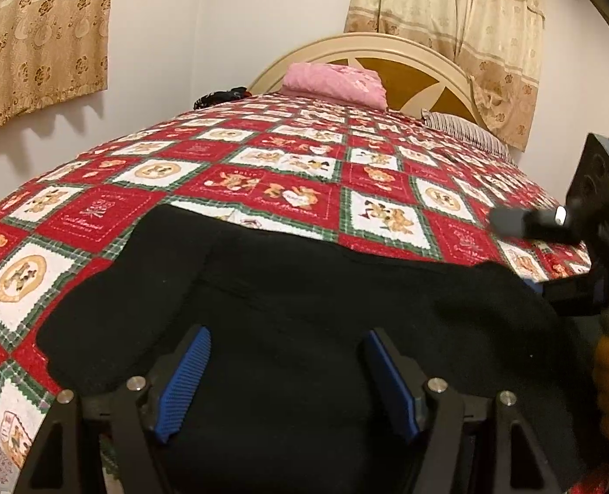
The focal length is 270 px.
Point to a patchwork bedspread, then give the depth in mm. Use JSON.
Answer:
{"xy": [277, 170], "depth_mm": 295}

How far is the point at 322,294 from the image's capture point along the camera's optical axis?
0.411 feet

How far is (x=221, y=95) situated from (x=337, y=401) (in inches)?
64.96

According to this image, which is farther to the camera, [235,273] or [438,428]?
[235,273]

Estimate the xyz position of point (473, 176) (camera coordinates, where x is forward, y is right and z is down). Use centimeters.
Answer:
(47.3, 36.2, -15.4)

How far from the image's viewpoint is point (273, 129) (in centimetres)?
47.2

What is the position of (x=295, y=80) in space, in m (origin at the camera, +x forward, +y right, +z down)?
(1.181, -0.029, -0.856)

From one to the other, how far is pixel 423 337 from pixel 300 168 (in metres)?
0.24

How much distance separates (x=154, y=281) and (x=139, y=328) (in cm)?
2.6

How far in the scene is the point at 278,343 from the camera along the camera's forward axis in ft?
0.34

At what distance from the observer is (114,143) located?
37.4 cm

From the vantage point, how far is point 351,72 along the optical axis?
1.21 m

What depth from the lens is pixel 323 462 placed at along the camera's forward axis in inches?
2.63

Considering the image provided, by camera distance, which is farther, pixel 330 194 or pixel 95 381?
pixel 330 194

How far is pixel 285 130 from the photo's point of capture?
1.546 feet

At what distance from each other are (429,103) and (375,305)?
5.884 feet

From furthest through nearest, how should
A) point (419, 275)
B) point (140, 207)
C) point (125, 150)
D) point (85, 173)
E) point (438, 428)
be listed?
1. point (125, 150)
2. point (85, 173)
3. point (140, 207)
4. point (419, 275)
5. point (438, 428)

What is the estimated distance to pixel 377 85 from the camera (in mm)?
1226
